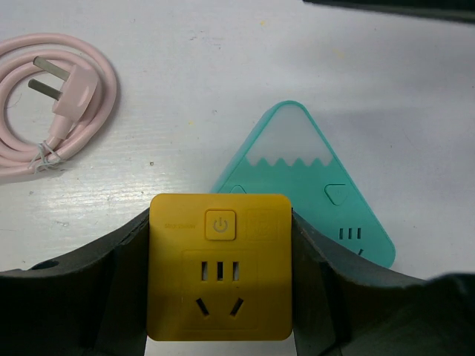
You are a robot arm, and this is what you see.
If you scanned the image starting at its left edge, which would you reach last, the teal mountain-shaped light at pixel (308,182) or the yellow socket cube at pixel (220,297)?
The teal mountain-shaped light.
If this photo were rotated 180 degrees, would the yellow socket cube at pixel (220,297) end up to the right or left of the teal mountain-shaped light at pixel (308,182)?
Right.
